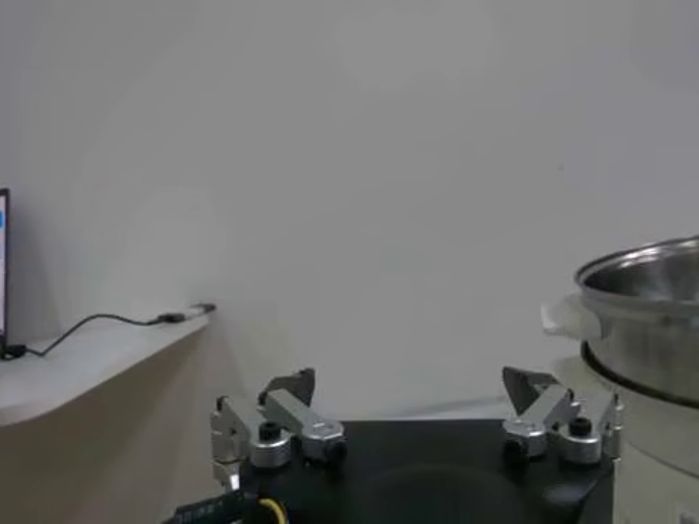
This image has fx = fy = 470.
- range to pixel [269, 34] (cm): 68.5
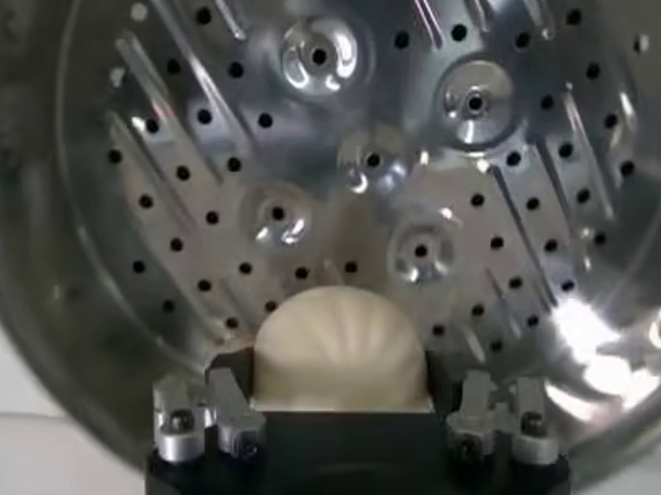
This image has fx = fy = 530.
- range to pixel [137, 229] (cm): 25.3
